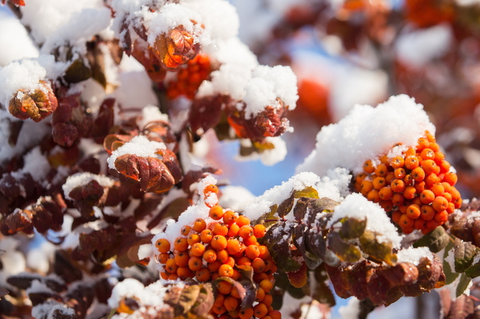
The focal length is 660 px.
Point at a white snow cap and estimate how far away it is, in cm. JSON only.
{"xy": [368, 134], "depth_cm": 42.0}
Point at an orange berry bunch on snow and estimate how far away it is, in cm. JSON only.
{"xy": [225, 270], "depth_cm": 34.9}
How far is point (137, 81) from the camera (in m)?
0.494
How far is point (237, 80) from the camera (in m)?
0.452
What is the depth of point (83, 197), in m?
0.415
